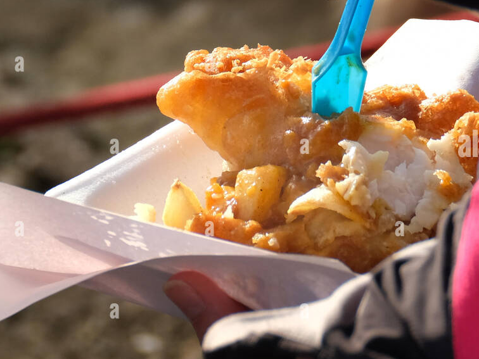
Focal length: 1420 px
1. Depth of the battered fish fillet from the viewer?
590 mm
2. If I'm looking through this camera, how far away is the blue plastic fork?
603 mm
3. To pick up the battered fish fillet, how wide is it across?
79 mm
